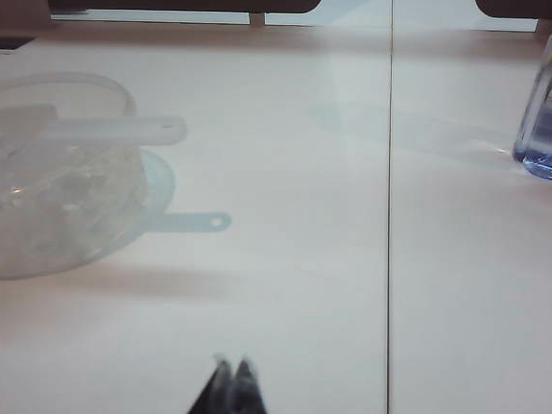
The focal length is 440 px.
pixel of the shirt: not found
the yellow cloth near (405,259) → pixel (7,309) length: no yellow cloth in view
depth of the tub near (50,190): 25.6 cm
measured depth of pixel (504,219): 31.0 cm
